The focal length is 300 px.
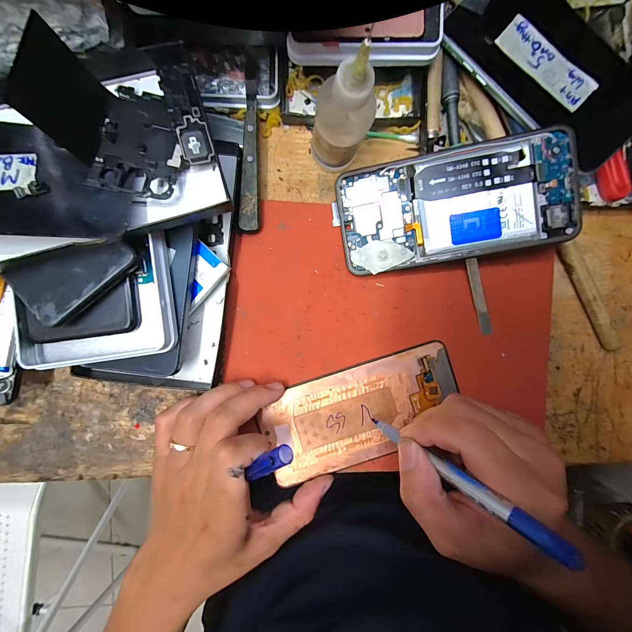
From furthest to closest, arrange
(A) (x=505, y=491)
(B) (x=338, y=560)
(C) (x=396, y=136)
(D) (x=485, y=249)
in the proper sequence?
(B) (x=338, y=560) → (C) (x=396, y=136) → (D) (x=485, y=249) → (A) (x=505, y=491)

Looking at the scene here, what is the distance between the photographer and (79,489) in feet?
2.906

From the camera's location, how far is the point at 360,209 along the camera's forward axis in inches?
8.77

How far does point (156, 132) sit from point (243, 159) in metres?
0.055

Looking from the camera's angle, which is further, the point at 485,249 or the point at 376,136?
the point at 376,136

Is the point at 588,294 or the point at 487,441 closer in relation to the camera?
the point at 487,441

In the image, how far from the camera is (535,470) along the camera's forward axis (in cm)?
15.9

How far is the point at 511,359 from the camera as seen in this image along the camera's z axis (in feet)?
0.781

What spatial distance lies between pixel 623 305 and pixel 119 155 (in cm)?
38.5

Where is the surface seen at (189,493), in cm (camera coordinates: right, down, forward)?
(-7.9, 11.1, 18.8)

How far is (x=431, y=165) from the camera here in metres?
0.211

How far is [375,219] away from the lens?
0.727 feet

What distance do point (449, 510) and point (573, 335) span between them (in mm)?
180

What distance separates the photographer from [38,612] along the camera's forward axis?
53.1 cm

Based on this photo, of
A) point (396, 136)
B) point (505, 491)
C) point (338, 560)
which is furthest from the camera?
point (338, 560)

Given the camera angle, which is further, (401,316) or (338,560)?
(338,560)

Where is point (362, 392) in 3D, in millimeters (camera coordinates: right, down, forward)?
(36, 59, 234)

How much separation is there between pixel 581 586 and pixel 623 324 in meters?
0.193

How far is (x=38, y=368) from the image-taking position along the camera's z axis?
0.202 metres

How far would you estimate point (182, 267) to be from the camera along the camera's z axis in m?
0.210

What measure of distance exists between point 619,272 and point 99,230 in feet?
1.237

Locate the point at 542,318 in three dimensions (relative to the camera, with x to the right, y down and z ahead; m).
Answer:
(0.179, 0.002, 0.238)

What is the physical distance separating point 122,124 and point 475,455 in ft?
0.917
